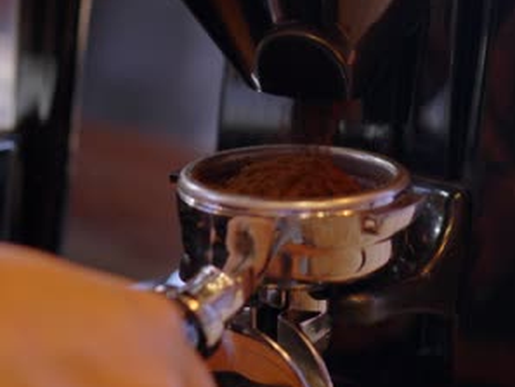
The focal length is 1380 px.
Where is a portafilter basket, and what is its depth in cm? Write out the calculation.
Pixel: (293, 221)
Edges: (181, 221), (413, 216)
Span in pixels = √((413 − 181)² + (221 − 216)²) = 232 px
Physical span ≈ 6.9 cm
Depth = focal length × physical span ÷ span in pixels = 1380 × 6.9 ÷ 232 = 41.0 cm
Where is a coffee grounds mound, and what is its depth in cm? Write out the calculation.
Pixel: (293, 177)
Edges: (226, 181), (354, 179)
Span in pixels = √((354 − 226)² + (181 − 179)²) = 128 px
Physical span ≈ 4.1 cm
Depth = focal length × physical span ÷ span in pixels = 1380 × 4.1 ÷ 128 = 44.2 cm
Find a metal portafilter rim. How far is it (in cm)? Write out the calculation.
Pixel: (266, 207)
Edges: (177, 186), (408, 179)
Span in pixels = √((408 − 177)² + (186 − 179)²) = 231 px
Physical span ≈ 7.0 cm
Depth = focal length × physical span ÷ span in pixels = 1380 × 7.0 ÷ 231 = 41.8 cm
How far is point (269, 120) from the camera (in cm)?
52.6
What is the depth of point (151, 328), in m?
0.347
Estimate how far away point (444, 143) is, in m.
0.491
